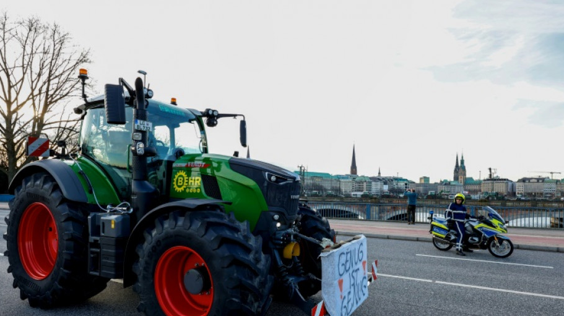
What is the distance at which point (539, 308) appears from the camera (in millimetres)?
4828

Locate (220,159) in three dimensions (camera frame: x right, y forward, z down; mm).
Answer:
(-595, 3830, 12)

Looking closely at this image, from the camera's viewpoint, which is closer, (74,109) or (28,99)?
(74,109)

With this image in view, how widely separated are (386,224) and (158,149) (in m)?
15.4

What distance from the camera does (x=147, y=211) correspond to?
3.87m

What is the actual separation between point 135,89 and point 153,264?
1679 millimetres

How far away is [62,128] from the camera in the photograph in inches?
1017

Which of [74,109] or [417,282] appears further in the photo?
[417,282]

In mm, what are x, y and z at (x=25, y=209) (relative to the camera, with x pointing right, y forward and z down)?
(-3039, 4738, 610)

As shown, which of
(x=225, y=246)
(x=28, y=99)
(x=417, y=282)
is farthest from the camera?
(x=28, y=99)

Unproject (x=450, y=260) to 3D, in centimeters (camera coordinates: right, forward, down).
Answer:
(365, 860, 223)

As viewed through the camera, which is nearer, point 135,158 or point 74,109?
point 135,158

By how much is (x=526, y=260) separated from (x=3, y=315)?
9701mm

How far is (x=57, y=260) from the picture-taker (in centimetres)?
422

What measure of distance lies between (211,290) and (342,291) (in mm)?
1102

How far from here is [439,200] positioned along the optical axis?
5608cm

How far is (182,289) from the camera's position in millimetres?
3548

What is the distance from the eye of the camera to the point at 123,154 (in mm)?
4450

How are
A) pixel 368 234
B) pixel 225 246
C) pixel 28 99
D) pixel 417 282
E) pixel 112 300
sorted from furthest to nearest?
pixel 28 99, pixel 368 234, pixel 417 282, pixel 112 300, pixel 225 246

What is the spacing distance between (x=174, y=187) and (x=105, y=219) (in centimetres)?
71

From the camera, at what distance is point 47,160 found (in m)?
4.79

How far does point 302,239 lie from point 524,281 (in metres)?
4.37

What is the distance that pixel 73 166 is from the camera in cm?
465
